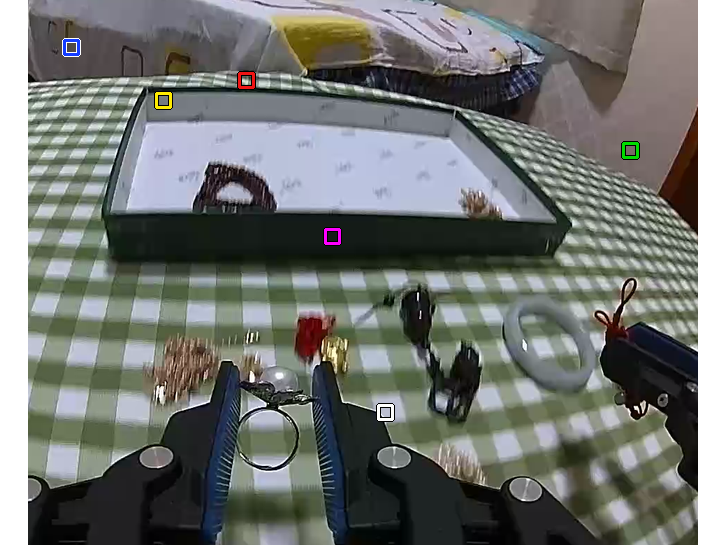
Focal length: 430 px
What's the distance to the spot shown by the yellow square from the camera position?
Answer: 345 mm.
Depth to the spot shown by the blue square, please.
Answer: 871 mm.
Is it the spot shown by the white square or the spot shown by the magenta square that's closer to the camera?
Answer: The spot shown by the white square.
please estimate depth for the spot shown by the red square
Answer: 500 mm.
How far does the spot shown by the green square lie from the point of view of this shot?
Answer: 1487 mm.
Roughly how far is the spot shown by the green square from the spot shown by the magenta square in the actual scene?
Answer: 1755 mm.
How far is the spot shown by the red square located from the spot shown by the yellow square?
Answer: 181 mm.
